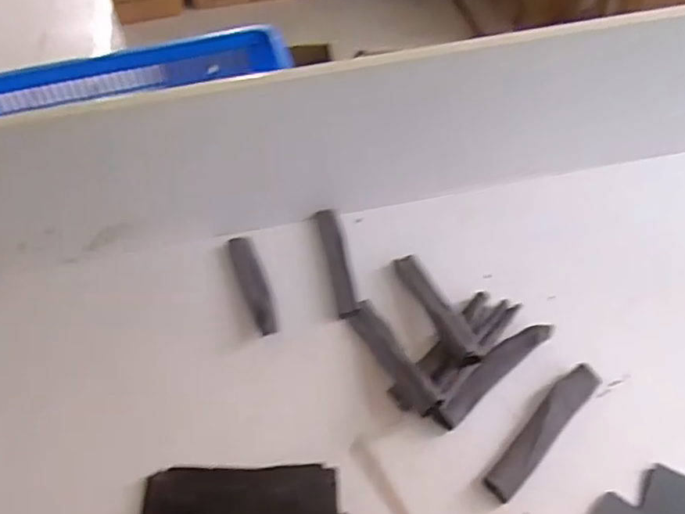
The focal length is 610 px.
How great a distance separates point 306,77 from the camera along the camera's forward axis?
98.7cm

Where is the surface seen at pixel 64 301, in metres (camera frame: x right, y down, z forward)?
(-0.383, 0.061, 0.842)

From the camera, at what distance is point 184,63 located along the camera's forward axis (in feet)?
4.082

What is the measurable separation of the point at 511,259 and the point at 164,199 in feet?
1.703

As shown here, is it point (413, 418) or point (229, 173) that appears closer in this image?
point (413, 418)

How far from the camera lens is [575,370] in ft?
2.429

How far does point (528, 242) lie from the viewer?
2.998ft

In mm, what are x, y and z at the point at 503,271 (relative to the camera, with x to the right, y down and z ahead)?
(224, 21, 851)

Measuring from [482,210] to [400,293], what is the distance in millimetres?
237

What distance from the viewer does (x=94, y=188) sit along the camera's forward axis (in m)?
0.881

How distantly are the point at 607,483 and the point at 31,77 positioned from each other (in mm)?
1178

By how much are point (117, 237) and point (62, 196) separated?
0.092 metres

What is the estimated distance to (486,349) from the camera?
74.6cm

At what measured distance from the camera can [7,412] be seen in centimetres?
75.7

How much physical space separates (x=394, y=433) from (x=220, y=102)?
56.1 cm

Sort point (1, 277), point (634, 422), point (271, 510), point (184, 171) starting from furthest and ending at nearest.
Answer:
point (184, 171), point (1, 277), point (634, 422), point (271, 510)

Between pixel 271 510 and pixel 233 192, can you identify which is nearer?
pixel 271 510

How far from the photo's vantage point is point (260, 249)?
0.900 meters

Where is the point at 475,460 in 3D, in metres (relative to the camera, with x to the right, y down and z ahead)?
(0.147, 0.224, 0.675)

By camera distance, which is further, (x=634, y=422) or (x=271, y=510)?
(x=634, y=422)

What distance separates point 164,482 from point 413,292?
0.379m

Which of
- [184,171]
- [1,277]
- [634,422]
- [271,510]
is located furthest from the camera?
[184,171]

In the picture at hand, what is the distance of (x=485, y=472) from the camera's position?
2.189 ft
